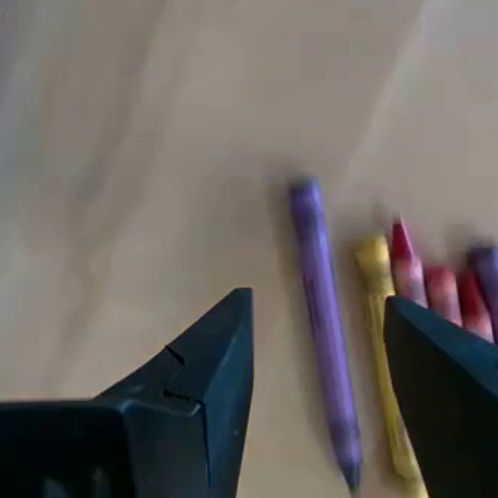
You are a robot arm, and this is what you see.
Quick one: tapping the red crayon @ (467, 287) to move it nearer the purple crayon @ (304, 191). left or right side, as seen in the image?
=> right
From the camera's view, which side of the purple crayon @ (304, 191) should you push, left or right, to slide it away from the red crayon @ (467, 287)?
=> right
